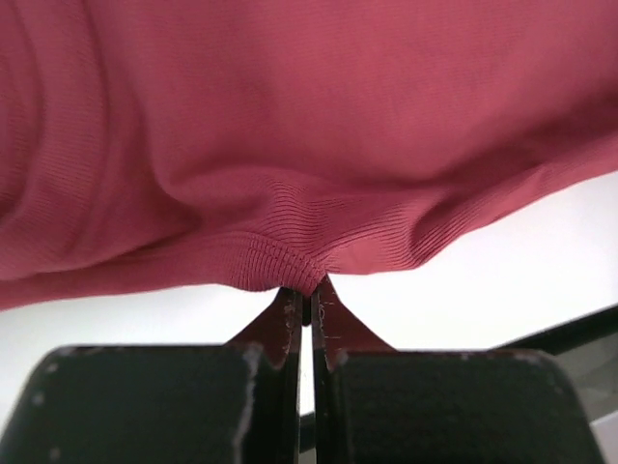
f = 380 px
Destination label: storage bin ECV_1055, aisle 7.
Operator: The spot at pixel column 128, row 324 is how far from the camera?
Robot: 0.189 m
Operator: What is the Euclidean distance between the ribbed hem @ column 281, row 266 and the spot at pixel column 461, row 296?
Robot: 0.167 m
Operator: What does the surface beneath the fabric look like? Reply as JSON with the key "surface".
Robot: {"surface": "plain white"}
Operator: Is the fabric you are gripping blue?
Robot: No, the fabric is a deep red.
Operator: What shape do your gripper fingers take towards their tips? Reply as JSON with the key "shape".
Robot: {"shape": "tapered to a narrow point"}
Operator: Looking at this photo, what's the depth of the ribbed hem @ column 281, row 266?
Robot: 0.133 m
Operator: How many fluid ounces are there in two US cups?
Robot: 16 fluid ounces
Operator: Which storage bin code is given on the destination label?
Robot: ECV_1055
